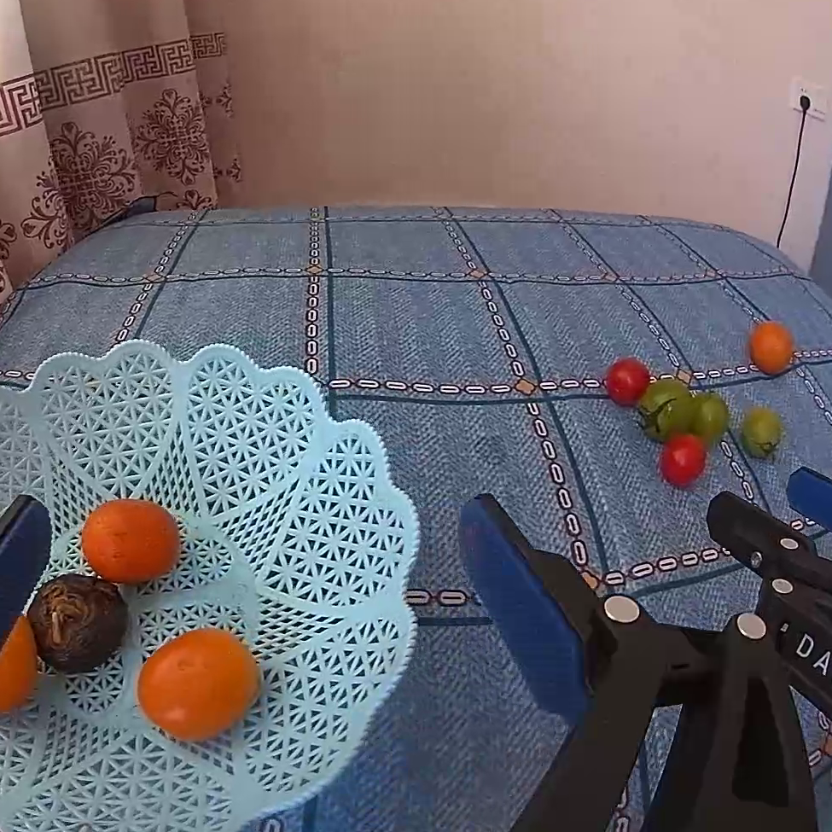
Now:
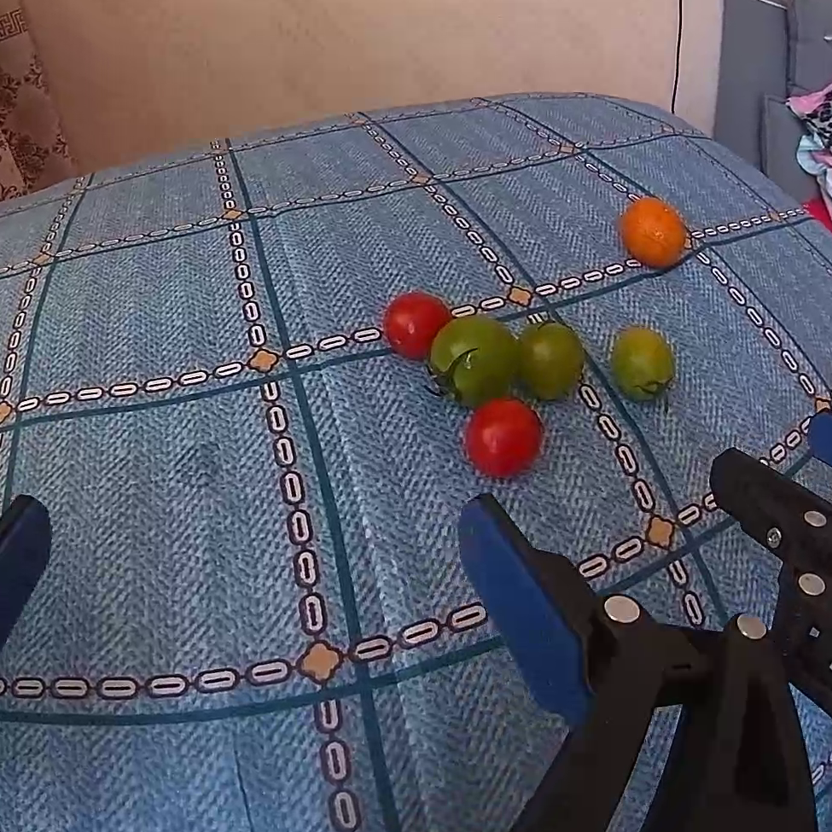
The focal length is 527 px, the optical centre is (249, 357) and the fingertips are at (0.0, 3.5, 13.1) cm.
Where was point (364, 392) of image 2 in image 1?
[594, 420]
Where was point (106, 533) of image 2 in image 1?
[432, 487]
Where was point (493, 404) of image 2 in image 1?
[682, 437]
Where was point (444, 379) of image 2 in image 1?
[649, 418]
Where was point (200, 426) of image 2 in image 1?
[487, 423]
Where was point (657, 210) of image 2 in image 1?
[778, 331]
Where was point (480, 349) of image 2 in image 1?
[676, 400]
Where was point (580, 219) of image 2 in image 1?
[721, 330]
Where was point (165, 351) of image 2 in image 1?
[449, 366]
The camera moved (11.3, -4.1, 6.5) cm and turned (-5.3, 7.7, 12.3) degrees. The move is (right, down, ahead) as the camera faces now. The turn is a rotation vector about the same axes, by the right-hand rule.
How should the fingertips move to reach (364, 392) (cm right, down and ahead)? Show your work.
Same point in image 1: (594, 420)
Lens distortion: too large to triangulate
Depth ≈ 20.7 cm
Right of the camera = (x - centre x) * depth / focal length = (364 - 249) * 20.7 / 527 = 4.5 cm
Down from the camera = (y - centre y) * depth / focal length = (392 - 357) * 20.7 / 527 = 1.4 cm
From the fingertips = (right, down, depth) - fingertips = (4.5, 1.4, 20.7) - (0.0, 3.5, 13.1) = (4.5, -2.1, 7.6) cm
Between the fingers? no
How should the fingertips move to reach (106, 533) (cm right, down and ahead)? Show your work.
Same point in image 1: (432, 487)
Lens distortion: too large to triangulate
Depth ≈ 17.7 cm
Right of the camera ≈ -5.2 cm
Down from the camera ≈ 6.4 cm
From the fingertips = (right, down, depth) - fingertips = (-5.2, 6.4, 17.7) - (0.0, 3.5, 13.1) = (-5.2, 2.9, 4.6) cm
Between the fingers? no
